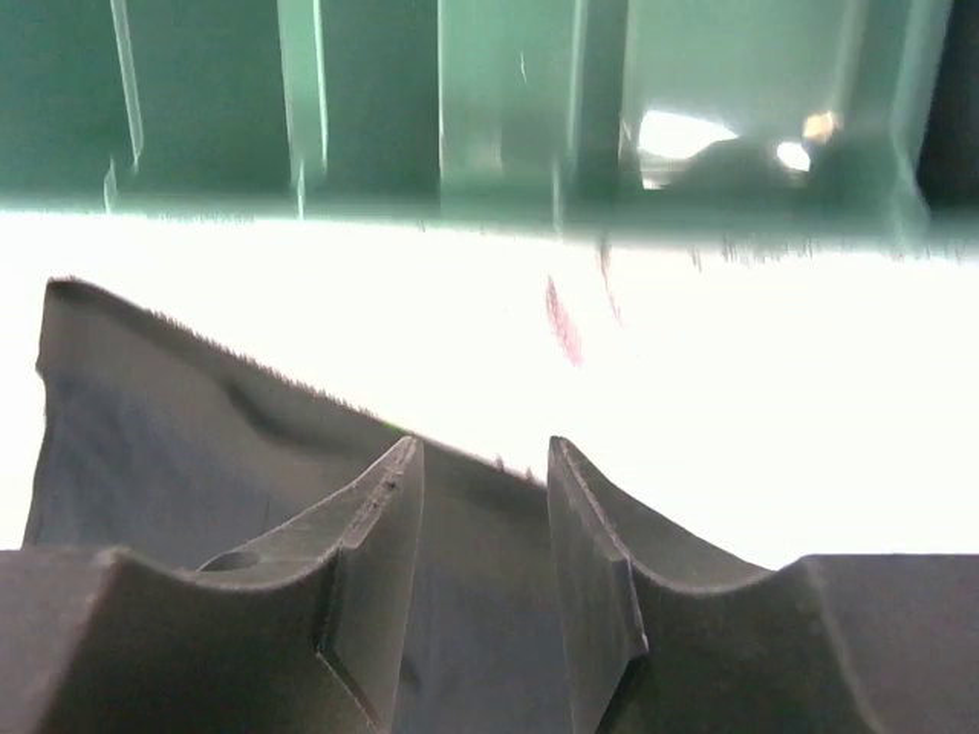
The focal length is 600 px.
How far must the arm move sideways so the gripper is aligned with the underwear located at (185,444)? My estimate is 14.5 cm left.
